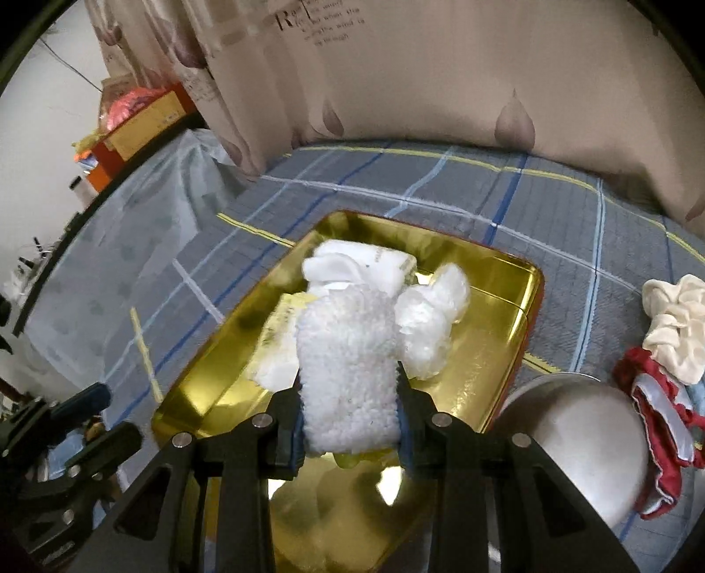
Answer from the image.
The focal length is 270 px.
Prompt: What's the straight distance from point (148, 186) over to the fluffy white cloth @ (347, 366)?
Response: 84.3cm

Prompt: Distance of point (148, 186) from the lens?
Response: 58.0cm

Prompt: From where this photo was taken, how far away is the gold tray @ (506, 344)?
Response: 15.8cm

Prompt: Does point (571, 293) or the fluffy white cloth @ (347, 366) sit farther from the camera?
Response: point (571, 293)

